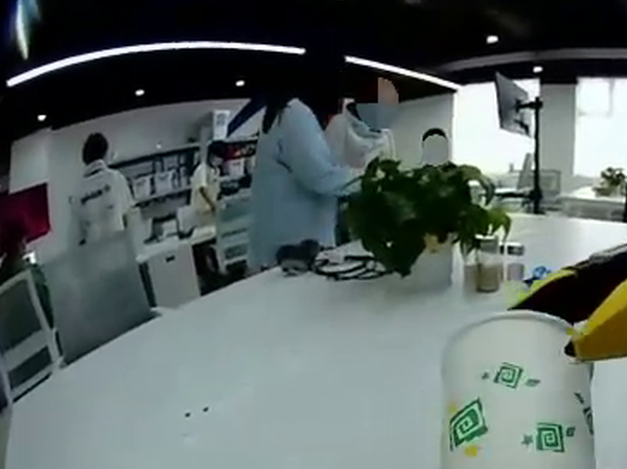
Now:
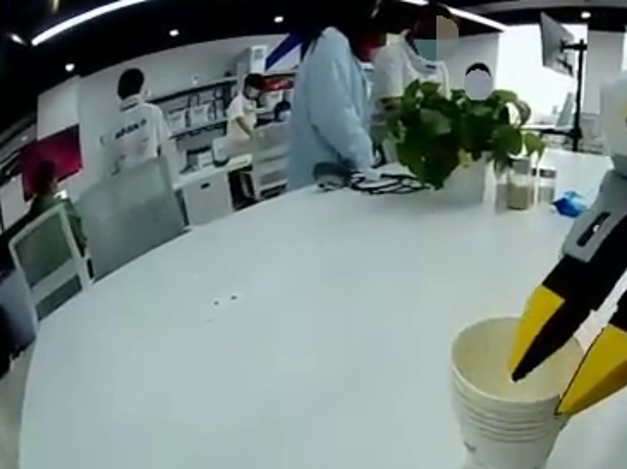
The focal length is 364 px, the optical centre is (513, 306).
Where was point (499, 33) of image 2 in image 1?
[453, 93]
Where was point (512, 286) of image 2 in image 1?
hidden
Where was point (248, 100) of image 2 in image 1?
[211, 169]
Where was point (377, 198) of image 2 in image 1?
[343, 284]
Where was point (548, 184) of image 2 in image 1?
[517, 261]
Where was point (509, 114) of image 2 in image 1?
[472, 192]
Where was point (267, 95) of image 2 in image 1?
[229, 163]
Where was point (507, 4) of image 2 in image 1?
[462, 63]
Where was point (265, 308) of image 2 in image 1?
[239, 422]
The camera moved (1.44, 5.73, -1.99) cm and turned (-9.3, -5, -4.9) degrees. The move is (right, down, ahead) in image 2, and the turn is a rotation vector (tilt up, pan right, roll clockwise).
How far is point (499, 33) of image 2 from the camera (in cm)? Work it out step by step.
Match in image 1: (453, 93)
Lens distortion: too large to triangulate
Depth by eye: about 493.4 cm
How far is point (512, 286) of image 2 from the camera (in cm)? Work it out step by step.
Match in image 1: hidden, so can't triangulate
Depth by eye: about 50.8 cm
